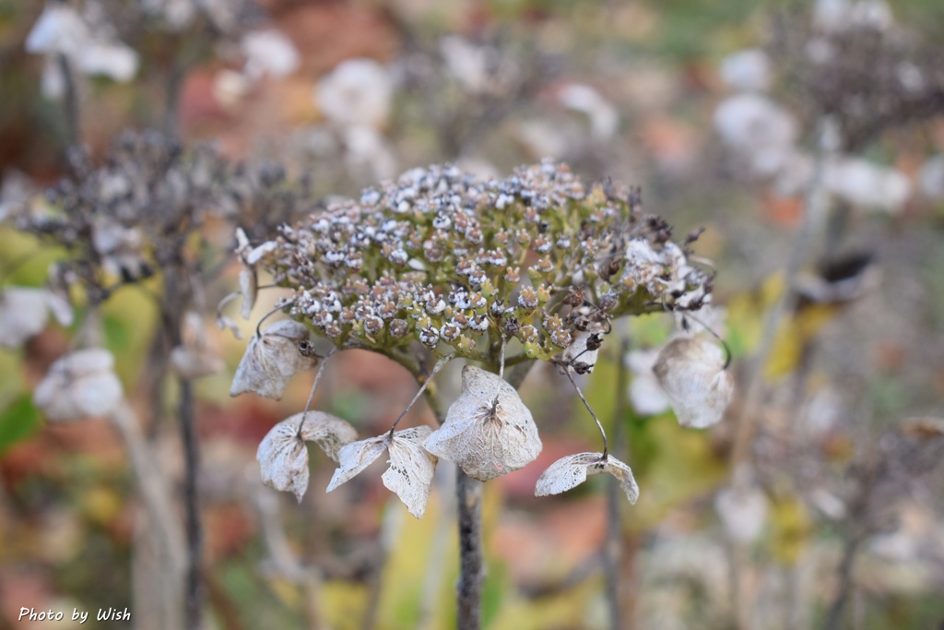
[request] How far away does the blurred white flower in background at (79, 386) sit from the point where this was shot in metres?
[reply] around 0.372 m
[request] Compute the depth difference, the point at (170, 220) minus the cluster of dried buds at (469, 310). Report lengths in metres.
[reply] around 0.094 m
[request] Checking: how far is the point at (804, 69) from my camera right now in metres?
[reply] around 0.507 m
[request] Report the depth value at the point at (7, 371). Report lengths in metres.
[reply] around 0.467 m
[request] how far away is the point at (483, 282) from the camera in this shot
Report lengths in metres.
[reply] around 0.283 m
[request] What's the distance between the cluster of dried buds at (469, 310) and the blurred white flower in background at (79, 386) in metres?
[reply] around 0.150 m
